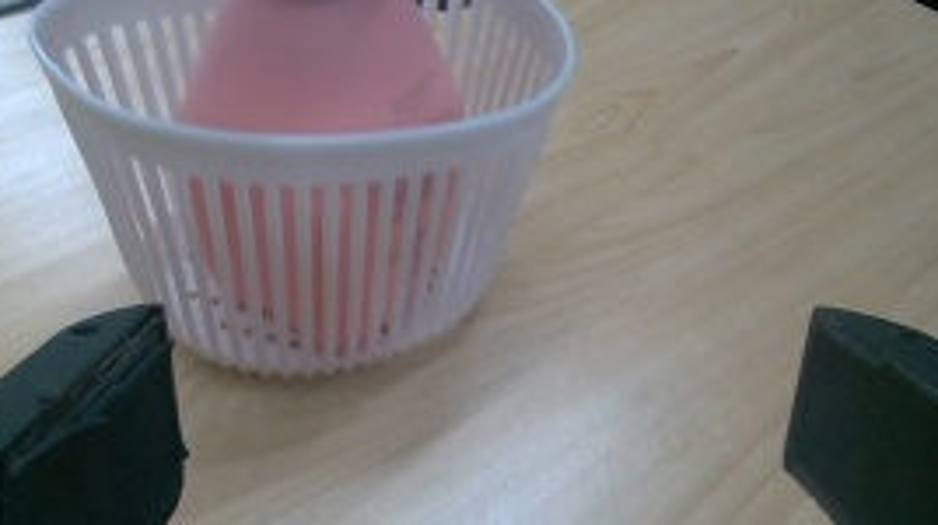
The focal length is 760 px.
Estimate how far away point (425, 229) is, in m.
0.20
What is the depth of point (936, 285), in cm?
30.4
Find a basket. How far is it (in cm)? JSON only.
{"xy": [306, 267], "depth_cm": 20.0}
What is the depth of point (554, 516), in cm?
22.3
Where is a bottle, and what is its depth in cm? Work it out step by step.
Location: (320, 57)
Edge pixels: (208, 35), (432, 35)
Apparent span = 432 - 208 = 224 px
Physical span: about 5.7 cm
Depth = focal length * physical span / apparent span = 760 * 5.7 / 224 = 19.3 cm
